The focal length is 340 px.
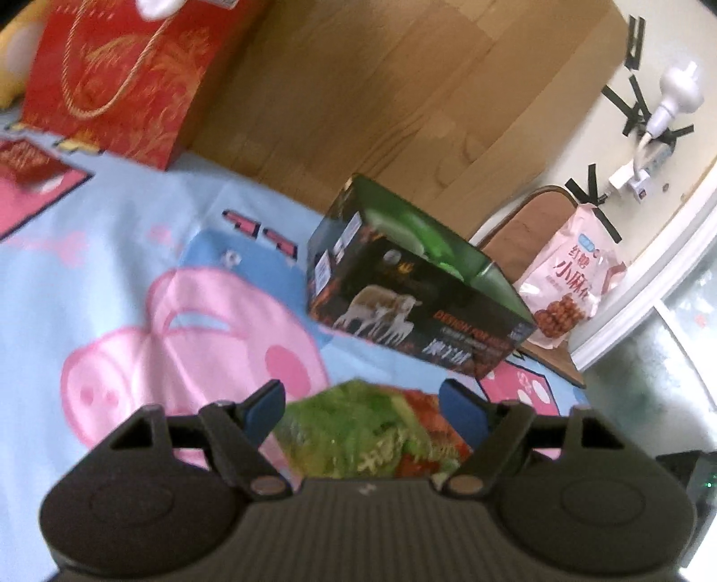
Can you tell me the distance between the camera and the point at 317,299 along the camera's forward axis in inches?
9.41

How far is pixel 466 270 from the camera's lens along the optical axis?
0.379 m

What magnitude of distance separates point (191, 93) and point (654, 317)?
857 mm

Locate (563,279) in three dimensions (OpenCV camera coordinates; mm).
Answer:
(297, -43, 440)

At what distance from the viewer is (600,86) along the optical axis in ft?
1.018

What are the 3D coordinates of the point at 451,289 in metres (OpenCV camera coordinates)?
(0.063, -0.013, 0.240)

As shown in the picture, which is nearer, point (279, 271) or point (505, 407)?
point (505, 407)

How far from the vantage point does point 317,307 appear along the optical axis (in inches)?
9.41

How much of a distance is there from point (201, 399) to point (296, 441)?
55mm

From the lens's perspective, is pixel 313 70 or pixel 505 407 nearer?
pixel 505 407

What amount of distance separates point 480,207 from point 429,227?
168 mm

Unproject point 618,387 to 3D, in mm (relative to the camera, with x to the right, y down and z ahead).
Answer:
(545, 173, 557)

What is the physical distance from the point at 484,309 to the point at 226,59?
0.337 m

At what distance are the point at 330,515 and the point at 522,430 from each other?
0.059 m

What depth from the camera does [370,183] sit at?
29.7 centimetres

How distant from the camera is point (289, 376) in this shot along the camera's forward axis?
19.5 cm

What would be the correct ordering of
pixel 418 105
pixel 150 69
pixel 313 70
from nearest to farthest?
pixel 150 69, pixel 313 70, pixel 418 105

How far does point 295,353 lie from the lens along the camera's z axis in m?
0.211

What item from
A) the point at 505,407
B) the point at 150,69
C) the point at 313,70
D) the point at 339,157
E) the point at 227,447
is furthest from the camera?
the point at 339,157

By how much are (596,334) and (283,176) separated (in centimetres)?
70.9

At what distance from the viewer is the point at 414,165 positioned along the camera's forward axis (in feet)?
1.327

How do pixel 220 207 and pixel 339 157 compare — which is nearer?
pixel 220 207

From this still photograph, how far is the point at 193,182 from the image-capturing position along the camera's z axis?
27.0 cm
